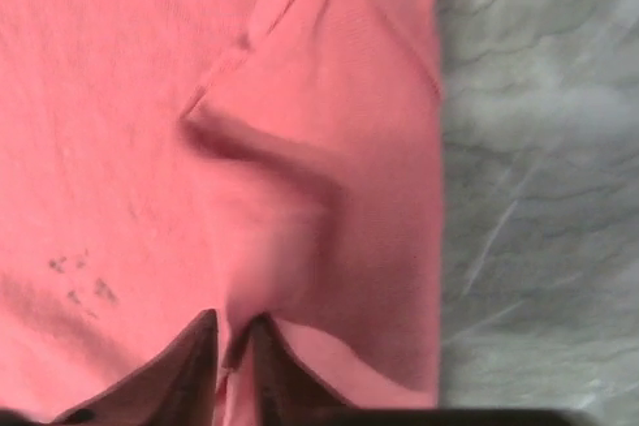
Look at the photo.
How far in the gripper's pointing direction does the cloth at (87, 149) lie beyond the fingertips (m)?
0.041

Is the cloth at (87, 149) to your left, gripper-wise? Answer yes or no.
yes

